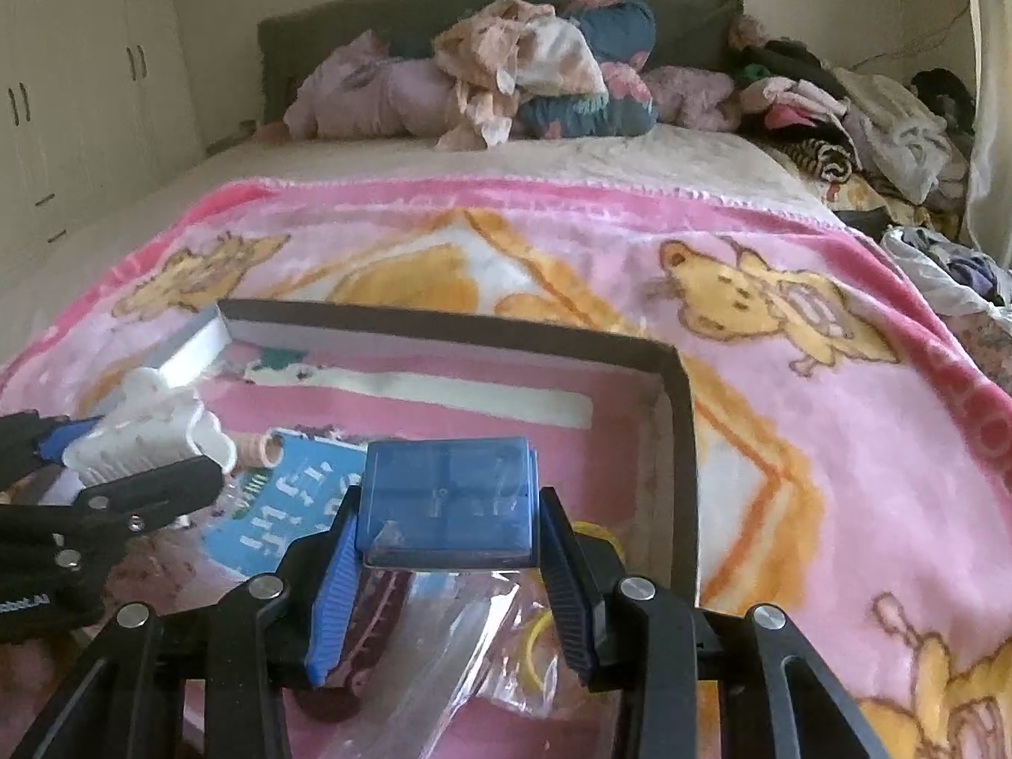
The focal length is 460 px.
I'm wondering whether the small blue plastic box is less wide than 0.8 inches.
No
Of the small blue plastic box and the pink blanket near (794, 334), which is a longer way from the camera?
The pink blanket
